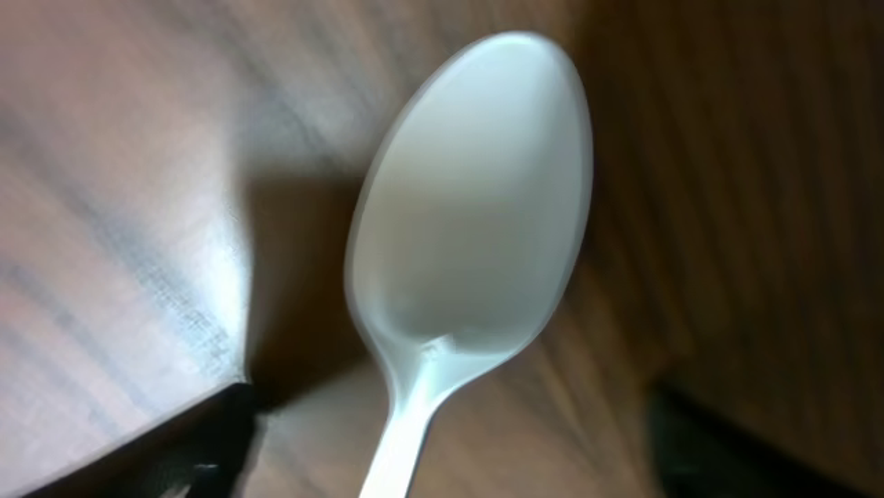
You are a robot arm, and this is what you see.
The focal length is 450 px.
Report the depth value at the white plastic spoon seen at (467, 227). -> The distance from the camera to the white plastic spoon seen at (467, 227) is 78 millimeters.
